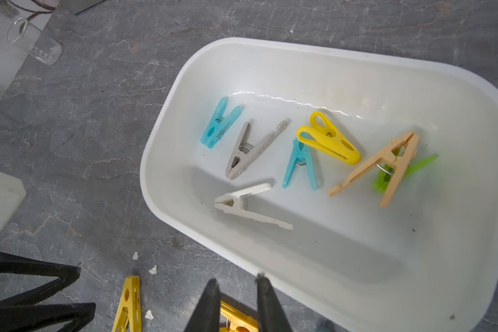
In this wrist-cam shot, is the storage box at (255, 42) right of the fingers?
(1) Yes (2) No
1
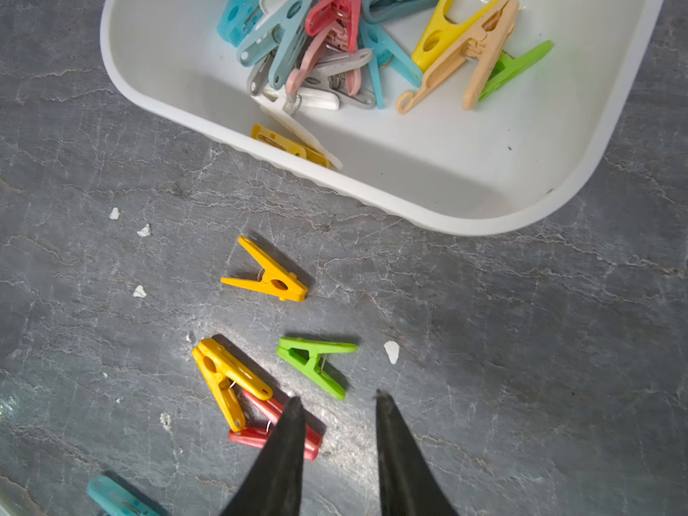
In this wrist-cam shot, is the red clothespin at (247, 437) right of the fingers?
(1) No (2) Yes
1
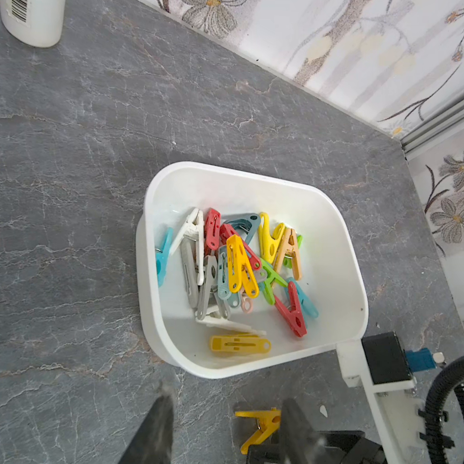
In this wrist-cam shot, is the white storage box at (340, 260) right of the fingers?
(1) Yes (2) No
1
